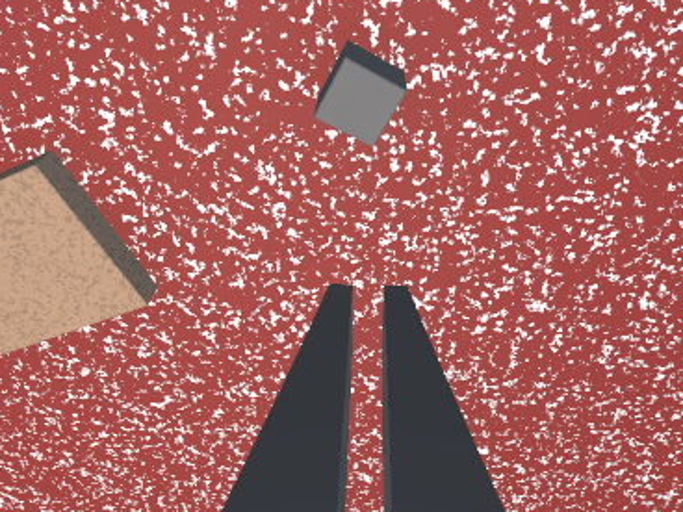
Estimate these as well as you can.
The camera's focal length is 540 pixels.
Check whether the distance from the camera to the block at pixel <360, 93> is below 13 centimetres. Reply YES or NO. NO
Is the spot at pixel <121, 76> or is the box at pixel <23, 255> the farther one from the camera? box at pixel <23, 255>
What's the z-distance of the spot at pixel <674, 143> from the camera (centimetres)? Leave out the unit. 30.7
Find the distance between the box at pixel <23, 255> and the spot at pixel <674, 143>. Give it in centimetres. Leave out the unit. 40.5
